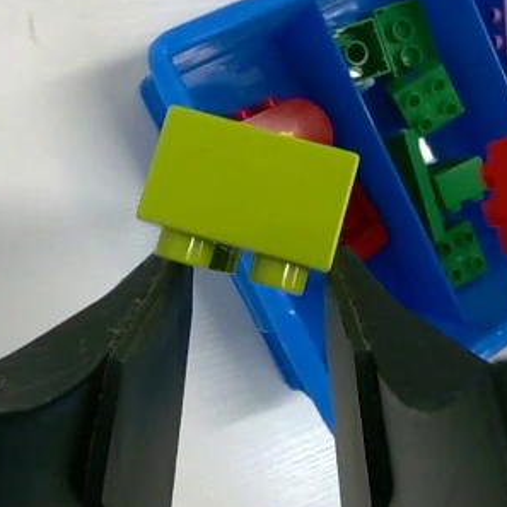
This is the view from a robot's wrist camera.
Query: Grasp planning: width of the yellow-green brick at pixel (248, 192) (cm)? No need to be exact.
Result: approx. 3 centimetres
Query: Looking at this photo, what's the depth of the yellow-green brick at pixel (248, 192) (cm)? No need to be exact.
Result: approx. 10 centimetres
